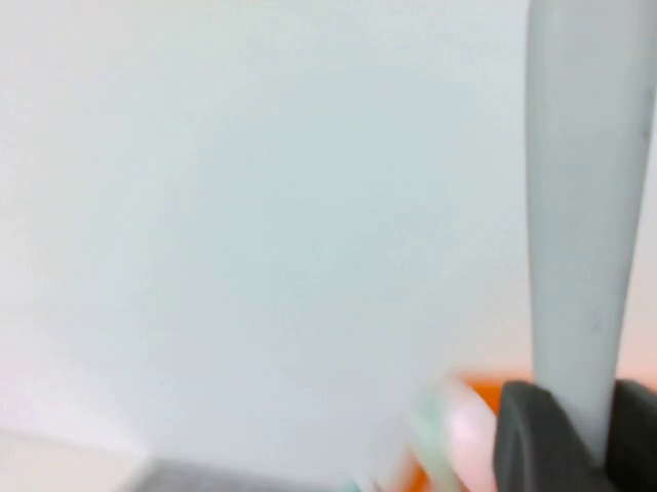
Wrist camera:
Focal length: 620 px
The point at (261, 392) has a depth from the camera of 566 mm.
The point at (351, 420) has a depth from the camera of 525 mm.
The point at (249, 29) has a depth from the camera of 430 mm.
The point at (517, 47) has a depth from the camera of 356 mm.
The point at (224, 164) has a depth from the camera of 486 mm.
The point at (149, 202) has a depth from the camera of 541 mm.
